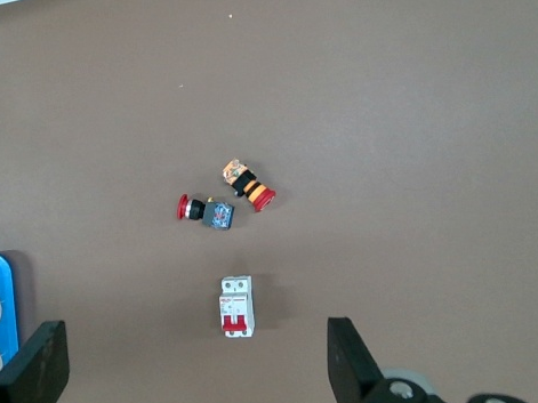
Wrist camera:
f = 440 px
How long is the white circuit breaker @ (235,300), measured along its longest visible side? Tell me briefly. Estimated 7.7 centimetres.
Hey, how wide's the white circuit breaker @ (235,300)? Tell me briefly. Probably around 4.4 centimetres.
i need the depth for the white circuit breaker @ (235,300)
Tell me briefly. About 57.6 centimetres.
